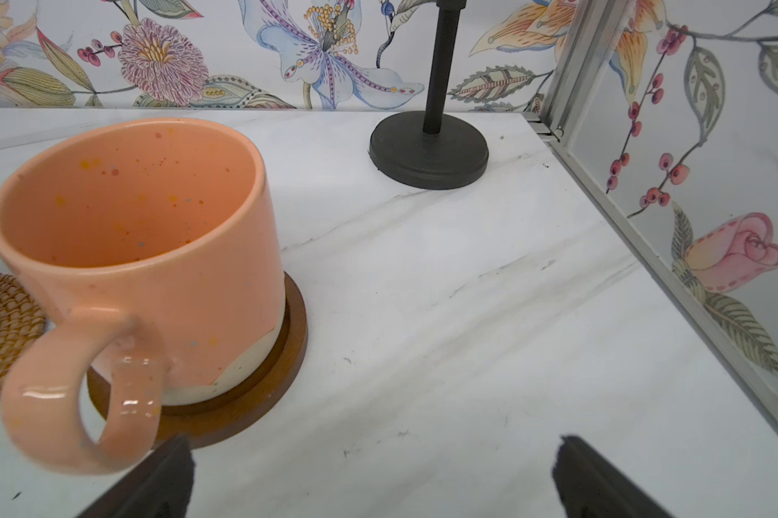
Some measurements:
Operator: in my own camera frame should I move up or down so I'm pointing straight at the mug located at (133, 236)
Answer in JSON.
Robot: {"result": "up"}
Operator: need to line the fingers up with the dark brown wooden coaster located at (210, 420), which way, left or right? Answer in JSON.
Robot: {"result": "left"}
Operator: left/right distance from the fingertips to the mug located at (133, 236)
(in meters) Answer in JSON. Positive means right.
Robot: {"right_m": -0.120}
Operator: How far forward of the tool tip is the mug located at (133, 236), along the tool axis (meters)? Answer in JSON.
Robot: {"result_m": 0.104}
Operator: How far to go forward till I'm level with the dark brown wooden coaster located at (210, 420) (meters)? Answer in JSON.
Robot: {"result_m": 0.056}
